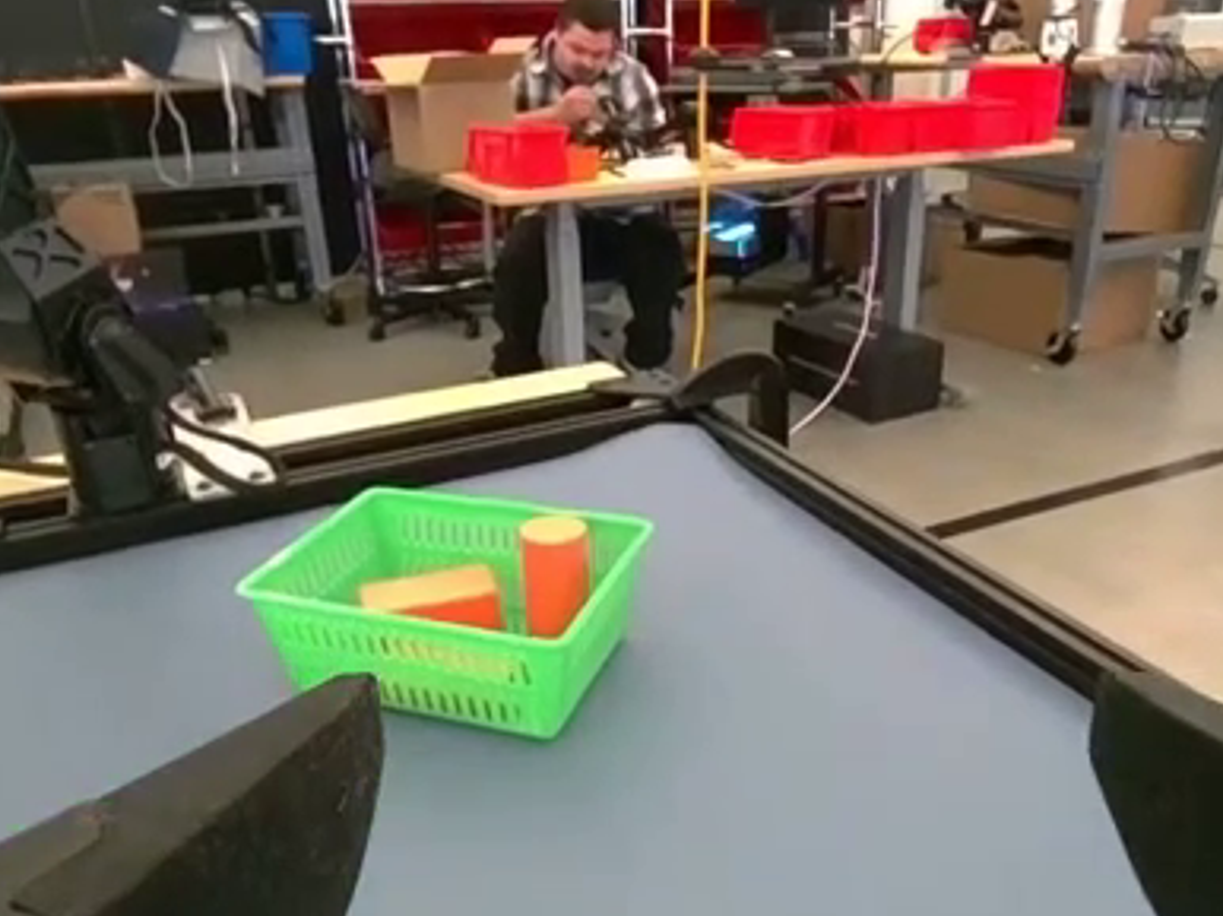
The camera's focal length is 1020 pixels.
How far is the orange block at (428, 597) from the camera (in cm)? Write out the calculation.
Physical size ≈ 6.3 cm
Edges: (359, 597), (499, 597)
Apparent size = 499 - 359 = 140 px
Depth = focal length * physical size / apparent size = 1020 * 6.3 / 140 = 45.9 cm
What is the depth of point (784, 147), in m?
2.740
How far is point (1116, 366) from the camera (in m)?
3.482
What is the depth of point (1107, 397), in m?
3.224
